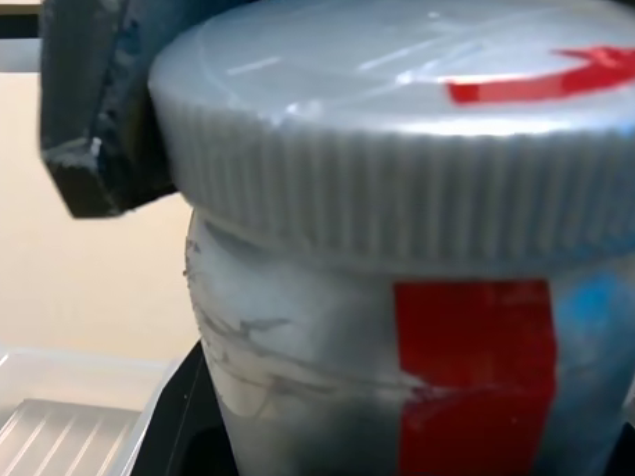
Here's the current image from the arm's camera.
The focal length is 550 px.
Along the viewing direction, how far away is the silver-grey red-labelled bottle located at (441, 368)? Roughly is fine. about 2 in
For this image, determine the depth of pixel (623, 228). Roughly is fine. about 2 in
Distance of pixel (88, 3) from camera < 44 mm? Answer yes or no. no
